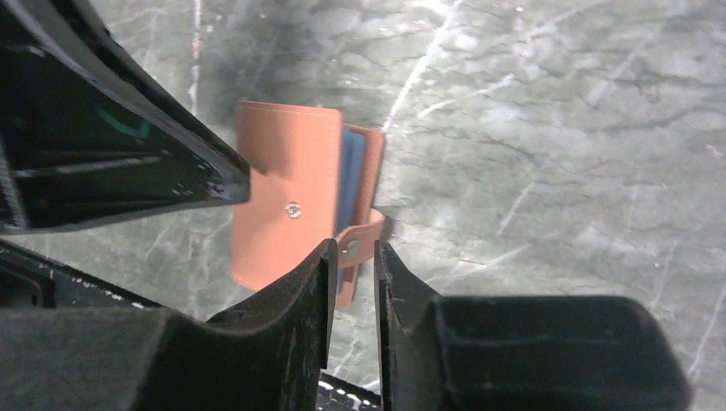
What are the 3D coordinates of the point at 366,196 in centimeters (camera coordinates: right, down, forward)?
(-0.2, -0.4, 19.9)

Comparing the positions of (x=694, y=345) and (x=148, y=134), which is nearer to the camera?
(x=148, y=134)

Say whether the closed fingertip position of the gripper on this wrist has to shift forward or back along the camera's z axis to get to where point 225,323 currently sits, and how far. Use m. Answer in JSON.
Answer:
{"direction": "back", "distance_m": 0.083}

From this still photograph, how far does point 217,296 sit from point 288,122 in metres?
0.141

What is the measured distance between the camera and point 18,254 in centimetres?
31.7

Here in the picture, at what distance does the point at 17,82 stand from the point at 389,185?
0.150m

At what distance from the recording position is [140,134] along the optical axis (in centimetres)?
14.2

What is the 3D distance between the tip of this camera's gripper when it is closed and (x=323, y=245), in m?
0.015

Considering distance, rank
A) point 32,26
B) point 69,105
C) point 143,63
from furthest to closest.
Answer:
1. point 143,63
2. point 69,105
3. point 32,26

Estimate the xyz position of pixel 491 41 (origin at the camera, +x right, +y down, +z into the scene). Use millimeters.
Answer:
(55, -74, 168)

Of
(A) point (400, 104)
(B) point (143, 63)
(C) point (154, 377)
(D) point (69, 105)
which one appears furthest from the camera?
(B) point (143, 63)

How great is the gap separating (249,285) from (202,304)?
0.218ft

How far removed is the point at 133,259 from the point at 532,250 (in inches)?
10.72

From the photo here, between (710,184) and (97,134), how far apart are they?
0.802 feet

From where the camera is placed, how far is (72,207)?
0.464 feet

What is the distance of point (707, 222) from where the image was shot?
157 millimetres

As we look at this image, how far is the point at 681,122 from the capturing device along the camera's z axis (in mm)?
152

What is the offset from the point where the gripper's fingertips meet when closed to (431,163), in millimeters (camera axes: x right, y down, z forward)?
(37, -39, 39)

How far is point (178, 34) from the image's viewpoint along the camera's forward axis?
0.220 meters

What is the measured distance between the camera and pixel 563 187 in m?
0.171

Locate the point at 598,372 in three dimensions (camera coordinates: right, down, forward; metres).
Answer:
(0.019, 0.014, 0.030)

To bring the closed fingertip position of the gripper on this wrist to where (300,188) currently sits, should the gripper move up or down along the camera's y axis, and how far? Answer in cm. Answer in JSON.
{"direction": "up", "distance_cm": 2.6}

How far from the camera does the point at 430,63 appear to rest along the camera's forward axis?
0.585 ft

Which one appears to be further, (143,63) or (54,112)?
(143,63)

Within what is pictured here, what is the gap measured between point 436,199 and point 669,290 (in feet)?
0.371

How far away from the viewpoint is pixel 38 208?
5.18 inches
